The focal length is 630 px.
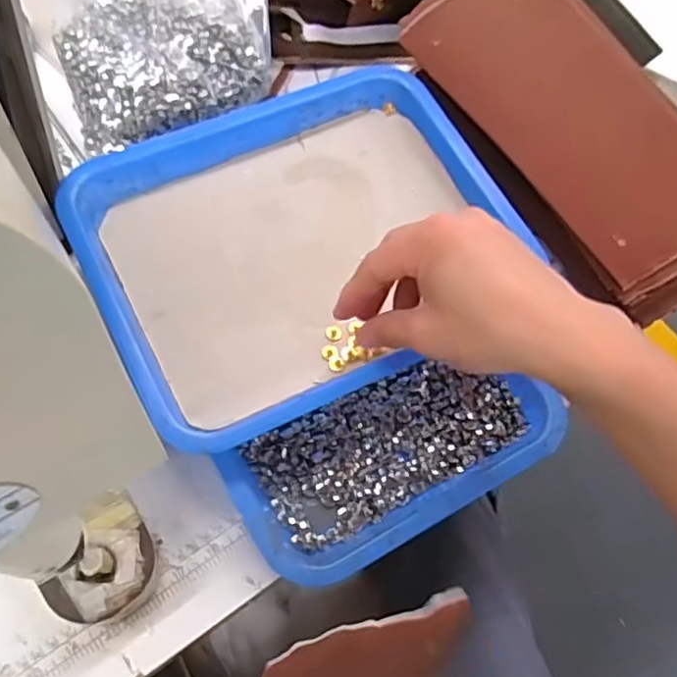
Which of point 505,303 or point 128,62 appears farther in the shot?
point 128,62

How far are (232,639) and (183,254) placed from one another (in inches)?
23.47

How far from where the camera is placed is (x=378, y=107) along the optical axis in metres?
0.514

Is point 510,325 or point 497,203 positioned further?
point 497,203

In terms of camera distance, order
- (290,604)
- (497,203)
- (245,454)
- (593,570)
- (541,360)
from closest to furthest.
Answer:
(541,360)
(245,454)
(497,203)
(290,604)
(593,570)

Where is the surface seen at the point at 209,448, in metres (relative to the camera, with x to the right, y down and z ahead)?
(-0.077, 0.066, 0.361)

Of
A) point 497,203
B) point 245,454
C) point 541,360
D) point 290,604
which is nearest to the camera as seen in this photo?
point 541,360

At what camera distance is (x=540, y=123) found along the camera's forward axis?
1.553 feet

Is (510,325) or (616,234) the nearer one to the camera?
(510,325)

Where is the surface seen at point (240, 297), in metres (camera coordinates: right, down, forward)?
(-0.070, -0.026, 0.444)

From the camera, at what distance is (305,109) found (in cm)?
48.5

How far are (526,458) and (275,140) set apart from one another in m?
0.287

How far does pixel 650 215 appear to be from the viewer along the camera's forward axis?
45.2cm

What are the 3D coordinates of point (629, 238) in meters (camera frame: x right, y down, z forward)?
(0.185, -0.061, 0.444)

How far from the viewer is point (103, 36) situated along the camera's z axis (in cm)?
48.9

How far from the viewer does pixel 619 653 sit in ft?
3.506

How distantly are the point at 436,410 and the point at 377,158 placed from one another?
0.191 metres

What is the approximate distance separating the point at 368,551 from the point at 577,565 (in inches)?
34.38

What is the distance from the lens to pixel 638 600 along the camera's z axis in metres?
1.056

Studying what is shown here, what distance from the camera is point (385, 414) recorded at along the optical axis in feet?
1.448

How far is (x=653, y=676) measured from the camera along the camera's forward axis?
1.041 m

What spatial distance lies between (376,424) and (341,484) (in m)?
0.049

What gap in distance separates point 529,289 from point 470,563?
321 millimetres
